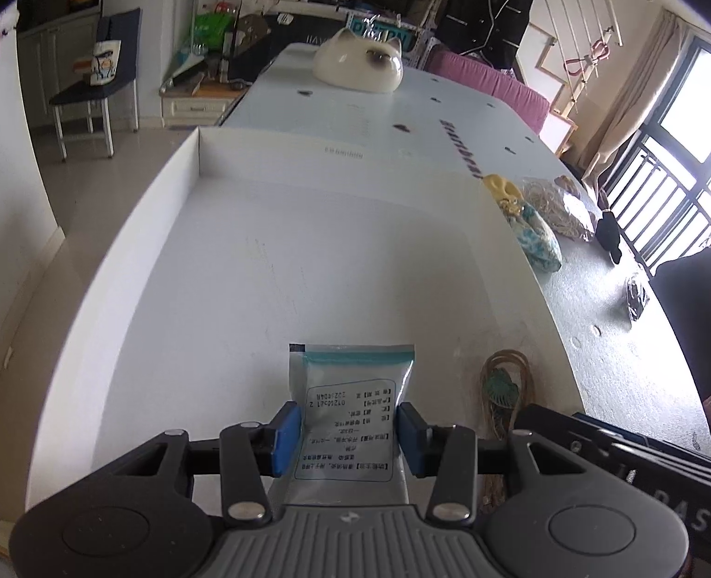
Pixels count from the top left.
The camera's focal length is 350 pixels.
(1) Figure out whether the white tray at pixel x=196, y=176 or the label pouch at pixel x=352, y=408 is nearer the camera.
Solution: The label pouch is in front.
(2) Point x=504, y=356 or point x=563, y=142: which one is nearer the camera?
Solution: Closer: point x=504, y=356
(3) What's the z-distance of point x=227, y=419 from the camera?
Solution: Looks like 16.1 cm.
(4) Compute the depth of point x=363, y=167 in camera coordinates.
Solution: Estimated at 30.5 cm.
